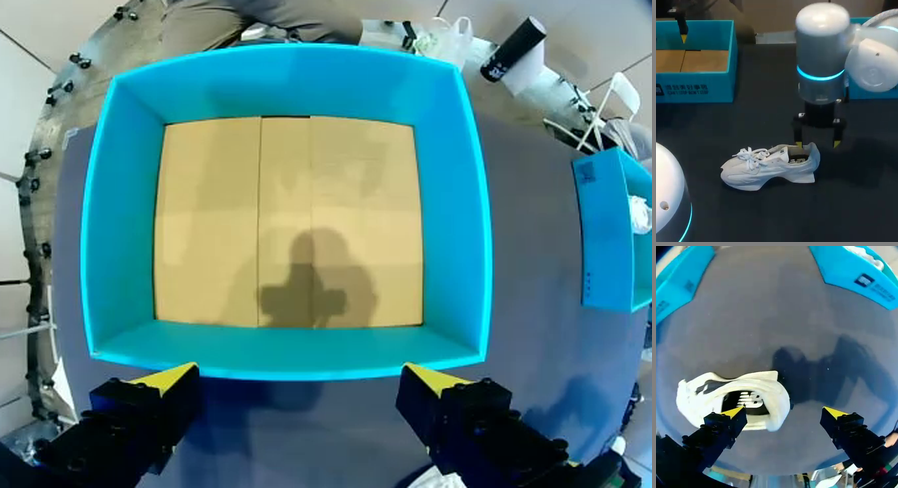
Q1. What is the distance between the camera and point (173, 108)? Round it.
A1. 29 centimeters

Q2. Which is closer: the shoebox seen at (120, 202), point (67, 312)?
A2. the shoebox seen at (120, 202)

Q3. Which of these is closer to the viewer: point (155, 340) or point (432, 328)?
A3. point (155, 340)

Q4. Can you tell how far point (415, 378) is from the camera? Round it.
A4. 9 centimeters

